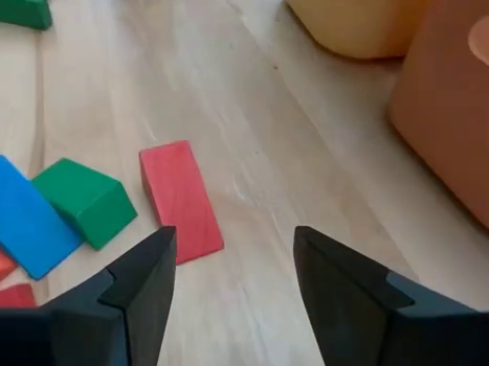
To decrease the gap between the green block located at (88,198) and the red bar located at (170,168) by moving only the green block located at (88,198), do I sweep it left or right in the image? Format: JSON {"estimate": "right"}
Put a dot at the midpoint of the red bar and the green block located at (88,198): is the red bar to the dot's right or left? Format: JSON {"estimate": "right"}
